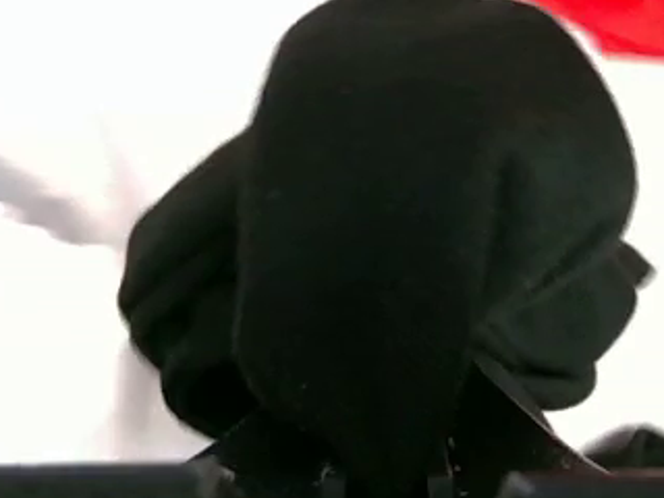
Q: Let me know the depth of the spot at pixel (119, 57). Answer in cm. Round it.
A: About 45 cm
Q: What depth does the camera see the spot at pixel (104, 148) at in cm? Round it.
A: About 43 cm
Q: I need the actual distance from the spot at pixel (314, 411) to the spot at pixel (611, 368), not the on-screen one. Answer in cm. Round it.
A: About 34 cm
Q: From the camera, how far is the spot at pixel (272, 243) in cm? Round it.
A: About 9 cm
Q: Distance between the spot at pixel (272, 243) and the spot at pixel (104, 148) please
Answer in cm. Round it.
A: About 37 cm
